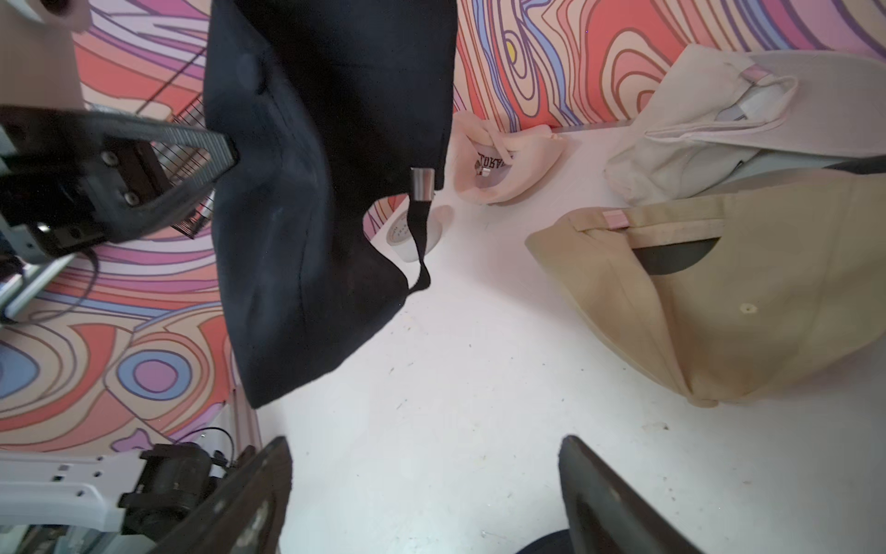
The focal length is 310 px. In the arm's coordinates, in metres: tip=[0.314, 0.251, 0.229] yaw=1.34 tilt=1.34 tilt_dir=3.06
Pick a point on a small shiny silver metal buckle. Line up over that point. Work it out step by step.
Small shiny silver metal buckle: at (422, 184)
Where the gripper would land: below the image
Offset right in the image ≈ 0.001 m
Offset up in the image ≈ 0.139 m
Image right, in the arm's axes = (cos(yaw), sin(yaw)) = (cos(1.34), sin(1.34)) = (0.229, 0.973)
Image up, in the arm's axes = (-sin(yaw), cos(yaw)) = (-0.973, 0.229)
Move = offset right × image right + offset up × image up = 0.001 × (0.229, 0.973) + 0.139 × (-0.973, 0.229) = (-0.135, 0.033) m
New position = tip + move = (0.314, 0.251) + (-0.135, 0.033) = (0.179, 0.284) m
Distance to move = √((-0.135)² + 0.033²) = 0.139 m
Lined up before moving (within 0.02 m)? 0.139 ≥ 0.02, so no
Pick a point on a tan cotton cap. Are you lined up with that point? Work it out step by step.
Tan cotton cap: at (695, 307)
Where the gripper would land: below the image
Offset right in the image ≈ 0.137 m
Offset up in the image ≈ 0.131 m
Image right, in the arm's axes = (cos(yaw), sin(yaw)) = (cos(1.34), sin(1.34)) = (0.229, 0.973)
Image up, in the arm's axes = (-sin(yaw), cos(yaw)) = (-0.973, 0.229)
Move = offset right × image right + offset up × image up = 0.137 × (0.229, 0.973) + 0.131 × (-0.973, 0.229) = (-0.096, 0.163) m
New position = tip + move = (0.314, 0.251) + (-0.096, 0.163) = (0.218, 0.414) m
Distance to move = √((-0.096)² + 0.163²) = 0.189 m
Lined up (within 0.02 m)? 0.189 ≥ 0.02, so no
